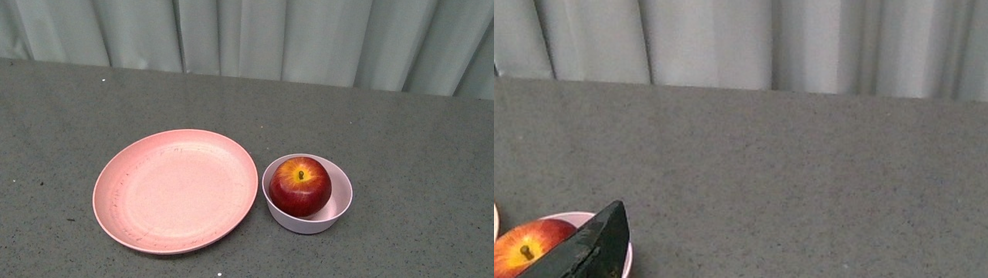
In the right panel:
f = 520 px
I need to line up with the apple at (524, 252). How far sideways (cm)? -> About 19.6 cm to the left.
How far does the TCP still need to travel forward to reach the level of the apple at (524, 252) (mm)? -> 186 mm.
